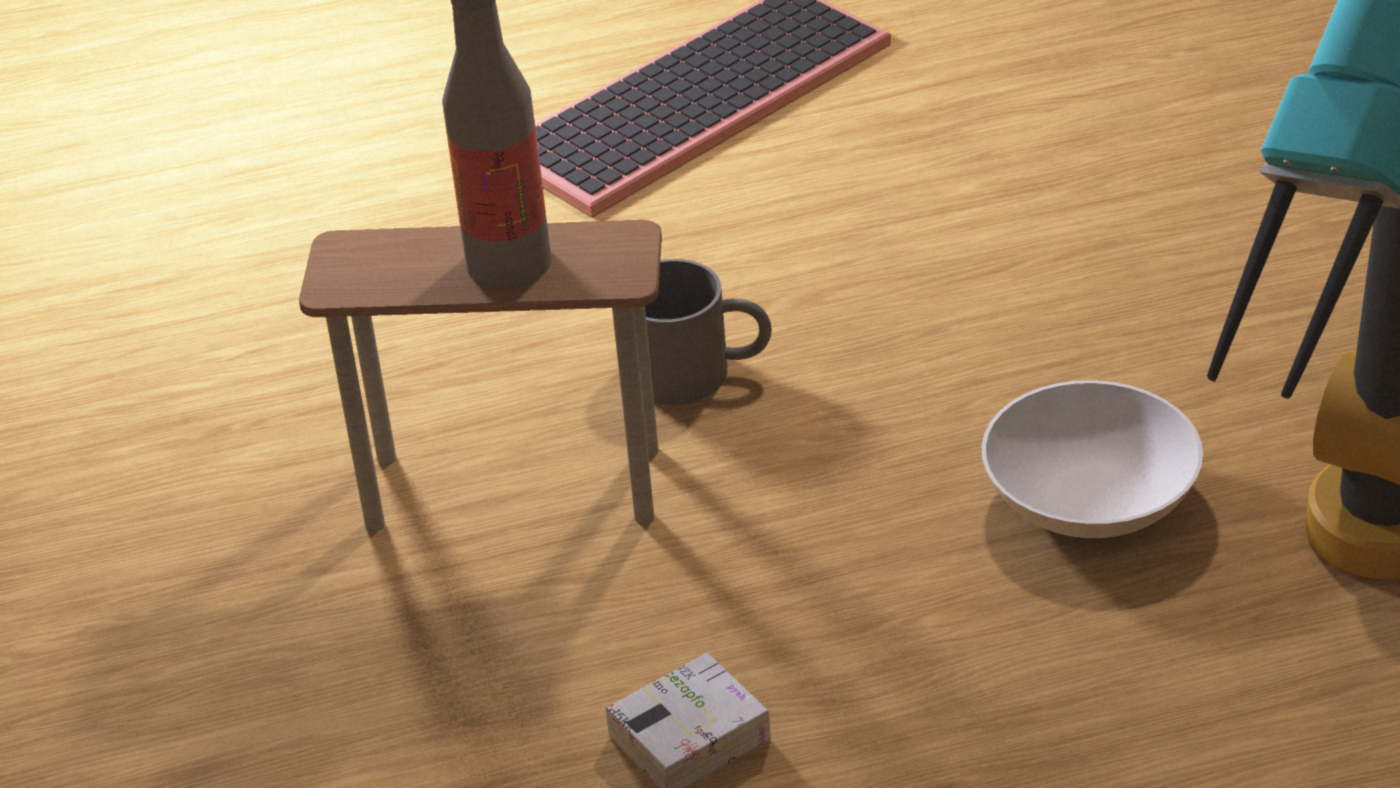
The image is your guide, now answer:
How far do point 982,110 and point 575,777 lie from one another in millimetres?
831

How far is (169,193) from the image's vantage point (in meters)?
2.423

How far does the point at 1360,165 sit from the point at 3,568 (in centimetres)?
105.1

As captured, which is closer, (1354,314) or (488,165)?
(488,165)

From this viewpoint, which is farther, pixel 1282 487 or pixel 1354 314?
pixel 1354 314

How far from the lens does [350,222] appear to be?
237.2cm

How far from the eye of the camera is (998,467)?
2038 millimetres

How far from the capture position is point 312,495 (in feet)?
6.901

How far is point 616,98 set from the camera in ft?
8.075

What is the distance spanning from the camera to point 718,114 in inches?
95.78

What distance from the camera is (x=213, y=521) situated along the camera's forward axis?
2.088 meters

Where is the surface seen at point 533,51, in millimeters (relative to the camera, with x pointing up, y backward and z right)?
(312, -2561, -152)

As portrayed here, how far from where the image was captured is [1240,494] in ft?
6.685

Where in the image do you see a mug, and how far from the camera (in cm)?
(694, 333), 211.9 cm

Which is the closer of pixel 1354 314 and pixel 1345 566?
pixel 1345 566

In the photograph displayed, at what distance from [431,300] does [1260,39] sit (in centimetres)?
92.2

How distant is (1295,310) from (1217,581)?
31.9cm

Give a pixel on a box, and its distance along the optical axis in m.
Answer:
[688,723], 1.857 m

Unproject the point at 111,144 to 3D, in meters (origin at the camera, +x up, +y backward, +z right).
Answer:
(0.221, -2.488, -0.522)
